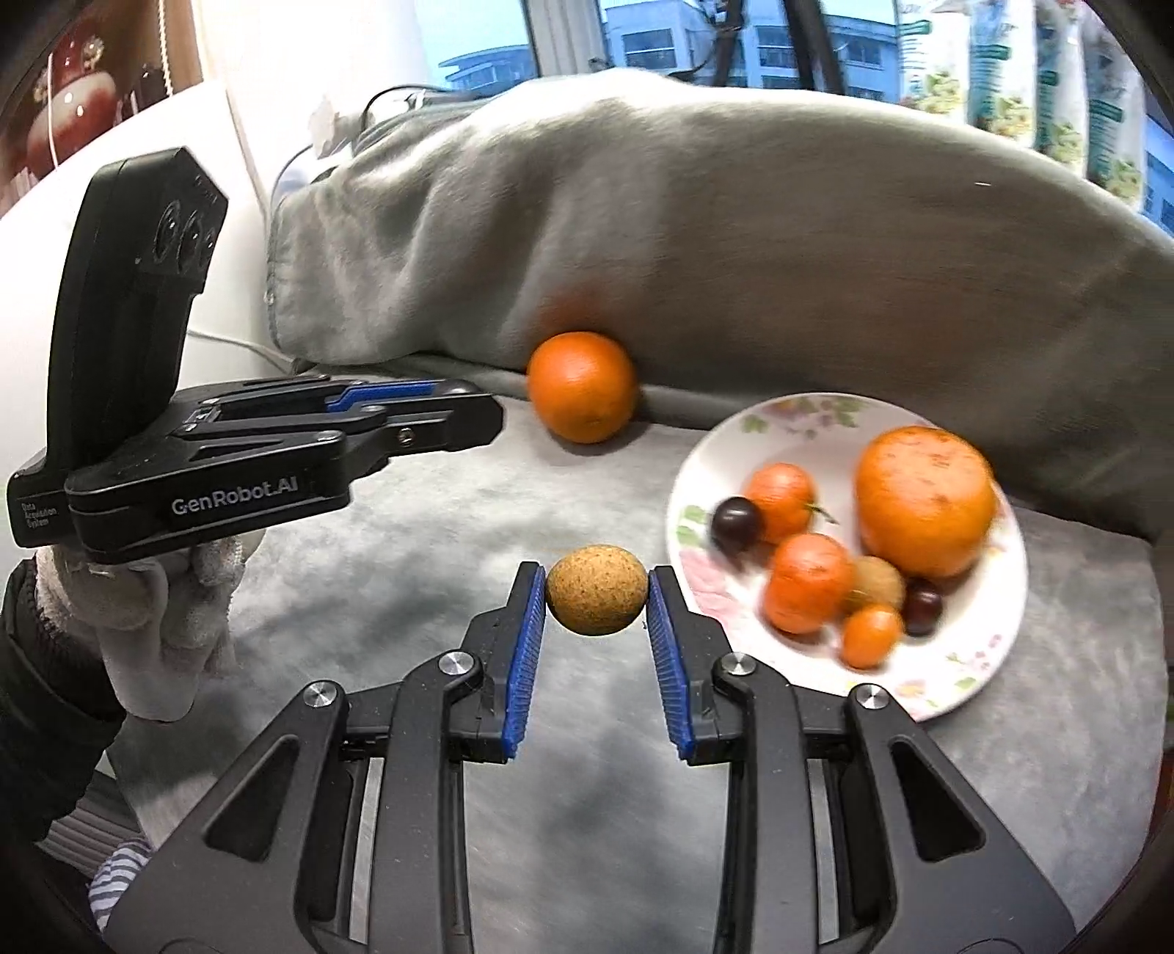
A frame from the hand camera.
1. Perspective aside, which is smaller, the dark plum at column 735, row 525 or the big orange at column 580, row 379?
the dark plum
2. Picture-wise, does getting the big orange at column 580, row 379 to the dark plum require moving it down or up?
down
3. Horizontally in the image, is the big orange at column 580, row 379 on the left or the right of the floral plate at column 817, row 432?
left
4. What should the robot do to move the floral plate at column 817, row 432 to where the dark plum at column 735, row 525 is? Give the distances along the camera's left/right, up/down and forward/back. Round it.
left: 0.06 m / down: 0.04 m / back: 0.05 m
